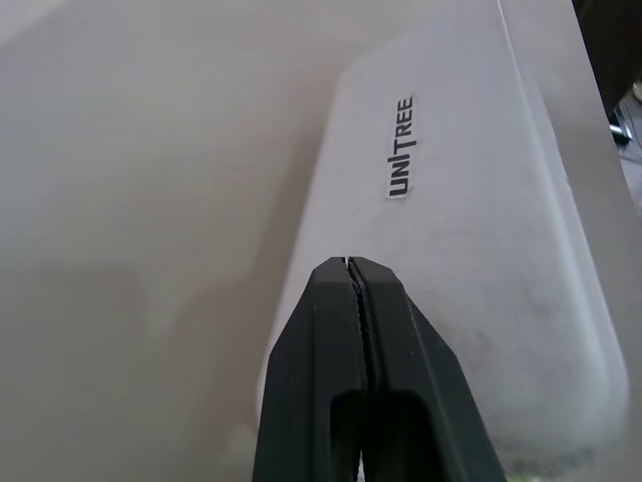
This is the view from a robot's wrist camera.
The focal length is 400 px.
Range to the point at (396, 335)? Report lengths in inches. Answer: 2.5 inches.
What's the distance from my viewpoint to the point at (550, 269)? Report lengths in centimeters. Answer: 8.4 centimeters.
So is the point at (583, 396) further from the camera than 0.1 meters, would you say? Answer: No.
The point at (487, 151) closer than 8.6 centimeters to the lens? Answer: No.
